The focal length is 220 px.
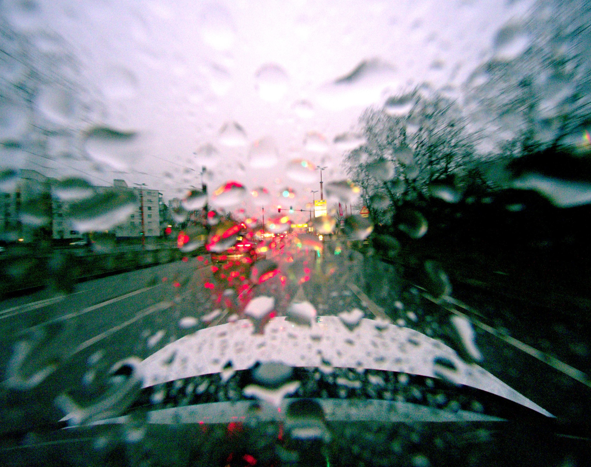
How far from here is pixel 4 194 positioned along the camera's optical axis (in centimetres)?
6397

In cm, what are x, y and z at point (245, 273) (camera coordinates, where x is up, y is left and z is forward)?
(-161, 210, 865)

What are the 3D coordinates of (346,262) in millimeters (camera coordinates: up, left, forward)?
(-5069, -7949, 37427)

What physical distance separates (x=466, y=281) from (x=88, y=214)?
10115 cm

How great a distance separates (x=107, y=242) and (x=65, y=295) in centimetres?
7907

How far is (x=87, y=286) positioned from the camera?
22.8 ft

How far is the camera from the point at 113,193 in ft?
253

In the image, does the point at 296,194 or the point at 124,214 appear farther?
the point at 124,214

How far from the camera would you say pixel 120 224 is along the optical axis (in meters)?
74.5

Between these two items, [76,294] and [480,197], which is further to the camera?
[480,197]

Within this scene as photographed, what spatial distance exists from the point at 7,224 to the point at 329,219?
9367cm

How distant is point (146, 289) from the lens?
6253 millimetres

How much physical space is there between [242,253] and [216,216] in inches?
69.6

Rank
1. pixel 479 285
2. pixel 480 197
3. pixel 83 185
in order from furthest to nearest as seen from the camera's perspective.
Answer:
pixel 83 185 > pixel 480 197 > pixel 479 285

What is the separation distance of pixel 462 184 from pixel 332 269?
25128 mm

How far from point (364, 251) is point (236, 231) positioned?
10.7m

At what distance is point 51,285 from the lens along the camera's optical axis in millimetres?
6647

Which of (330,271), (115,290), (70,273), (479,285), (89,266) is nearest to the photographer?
(479,285)

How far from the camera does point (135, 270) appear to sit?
978cm

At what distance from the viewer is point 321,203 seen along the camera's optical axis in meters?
38.0

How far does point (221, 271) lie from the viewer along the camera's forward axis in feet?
28.2

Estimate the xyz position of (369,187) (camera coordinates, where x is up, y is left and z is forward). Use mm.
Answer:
(3840, -6099, 19241)
